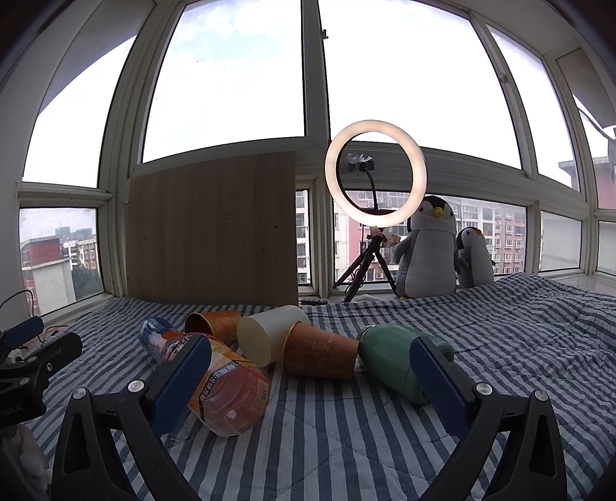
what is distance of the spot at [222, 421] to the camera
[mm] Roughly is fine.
165 mm
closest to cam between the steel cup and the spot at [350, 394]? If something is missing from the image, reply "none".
none
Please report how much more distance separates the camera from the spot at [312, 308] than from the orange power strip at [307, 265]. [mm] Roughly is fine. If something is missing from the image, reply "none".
none
